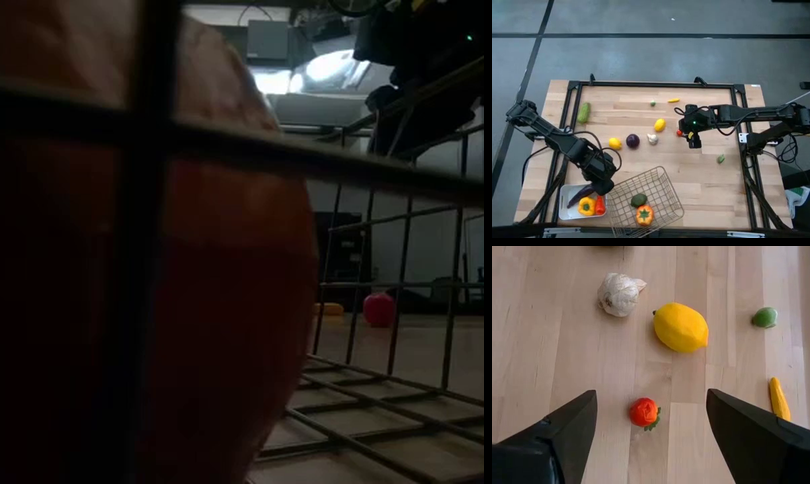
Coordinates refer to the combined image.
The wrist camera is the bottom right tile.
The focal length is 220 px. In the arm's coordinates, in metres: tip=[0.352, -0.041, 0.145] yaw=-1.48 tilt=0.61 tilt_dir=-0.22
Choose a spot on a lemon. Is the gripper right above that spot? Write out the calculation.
Lemon: at (680, 327)
Spot straight below the gripper: (611, 408)
Gap right in the picture ≈ 0.068 m
Gap up in the picture ≈ 0.087 m
Picture right, in the arm's axes = (cos(yaw), sin(yaw)) = (cos(-1.48), sin(-1.48)) = (0.091, -0.996)
Picture up, in the arm's axes = (-sin(yaw), cos(yaw)) = (0.996, 0.091)
Move = gap right * picture right + gap up * picture up = 0.068 * (0.091, -0.996) + 0.087 * (0.996, 0.091) = (0.093, -0.060) m
New position = tip + move = (0.352, -0.041) + (0.093, -0.060) = (0.445, -0.101) m
Length of the move = sqrt(0.093^2 + (-0.060)^2) = 0.111 m
Lined up (within 0.02 m)? 0.111 >= 0.02, so no
